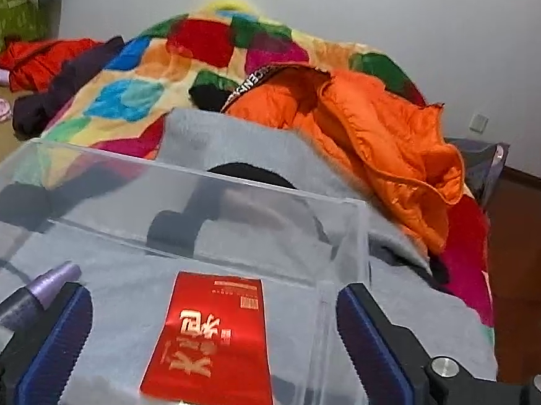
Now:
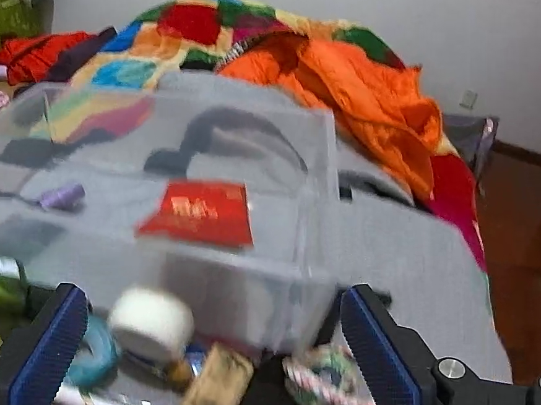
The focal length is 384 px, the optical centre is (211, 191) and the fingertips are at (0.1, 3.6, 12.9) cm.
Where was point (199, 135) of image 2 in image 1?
[210, 196]
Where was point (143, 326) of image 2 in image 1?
out of view
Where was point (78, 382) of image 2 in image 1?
out of view
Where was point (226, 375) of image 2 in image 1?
out of view
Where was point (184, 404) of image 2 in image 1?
out of view
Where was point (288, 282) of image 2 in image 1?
out of view
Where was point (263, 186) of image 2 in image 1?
[280, 269]
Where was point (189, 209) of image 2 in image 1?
[198, 324]
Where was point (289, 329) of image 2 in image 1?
out of view
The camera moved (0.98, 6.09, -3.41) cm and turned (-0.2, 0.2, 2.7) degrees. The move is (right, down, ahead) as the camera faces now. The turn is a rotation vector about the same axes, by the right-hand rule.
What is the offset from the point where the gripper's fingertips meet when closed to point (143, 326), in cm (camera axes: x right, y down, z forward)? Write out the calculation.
Same point in image 1: out of view, so can't triangulate
Depth ≈ 16.6 cm
Right of the camera ≈ -3.1 cm
Down from the camera ≈ 6.2 cm
Offset = (right, down, depth) − fingertips = (-3.1, 6.2, 16.6) − (0.1, 3.6, 12.9) = (-3.2, 2.6, 3.7) cm
Between the fingers? no
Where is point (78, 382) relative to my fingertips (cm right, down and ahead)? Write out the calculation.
Same point in image 1: out of view, so can't triangulate
Depth ≈ 16.8 cm
Right of the camera ≈ -6.7 cm
Down from the camera ≈ 9.6 cm
Offset = (right, down, depth) − fingertips = (-6.7, 9.6, 16.8) − (0.1, 3.6, 12.9) = (-6.8, 6.0, 3.9) cm
Between the fingers? no
